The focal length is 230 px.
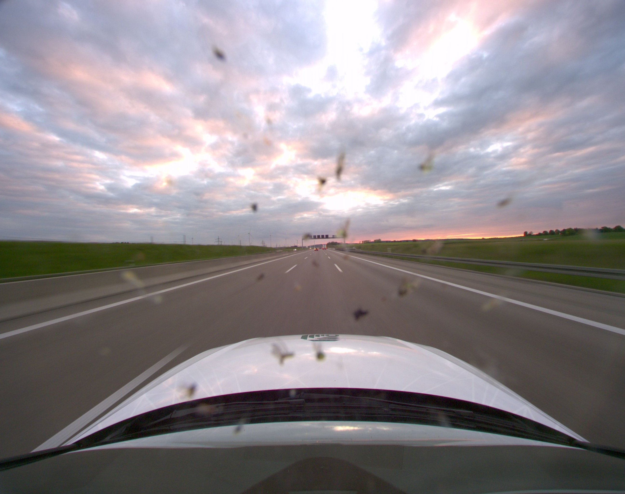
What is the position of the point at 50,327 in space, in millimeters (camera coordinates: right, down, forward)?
(-5274, 1604, 4626)

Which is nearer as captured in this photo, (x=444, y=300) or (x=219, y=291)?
(x=444, y=300)

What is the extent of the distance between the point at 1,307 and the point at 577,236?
69.3 ft

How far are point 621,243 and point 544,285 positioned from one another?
4.69m

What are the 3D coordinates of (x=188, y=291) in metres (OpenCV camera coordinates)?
(-4.62, 1.62, 8.40)

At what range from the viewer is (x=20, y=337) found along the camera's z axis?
13.5 feet

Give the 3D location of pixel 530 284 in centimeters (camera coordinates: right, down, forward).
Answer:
(788, 142, 864)

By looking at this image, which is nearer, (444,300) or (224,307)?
(224,307)

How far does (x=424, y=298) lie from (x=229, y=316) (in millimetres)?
5286

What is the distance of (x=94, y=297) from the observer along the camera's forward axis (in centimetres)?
714

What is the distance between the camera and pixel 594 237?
1072 cm

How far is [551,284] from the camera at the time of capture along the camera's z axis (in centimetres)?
865

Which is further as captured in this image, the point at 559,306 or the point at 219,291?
the point at 219,291

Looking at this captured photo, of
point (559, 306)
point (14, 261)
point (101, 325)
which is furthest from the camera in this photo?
point (14, 261)

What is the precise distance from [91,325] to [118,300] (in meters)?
2.60

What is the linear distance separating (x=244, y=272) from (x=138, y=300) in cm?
798

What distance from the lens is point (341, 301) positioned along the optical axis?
6.47 meters

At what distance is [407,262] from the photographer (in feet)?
71.2

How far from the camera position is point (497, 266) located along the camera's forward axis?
12030 mm

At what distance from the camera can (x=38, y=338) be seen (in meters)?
4.08

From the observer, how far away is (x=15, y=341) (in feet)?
13.0

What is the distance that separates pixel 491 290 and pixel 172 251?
53.5m

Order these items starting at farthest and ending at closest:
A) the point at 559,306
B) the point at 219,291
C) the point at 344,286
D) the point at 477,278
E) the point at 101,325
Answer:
1. the point at 477,278
2. the point at 344,286
3. the point at 219,291
4. the point at 559,306
5. the point at 101,325
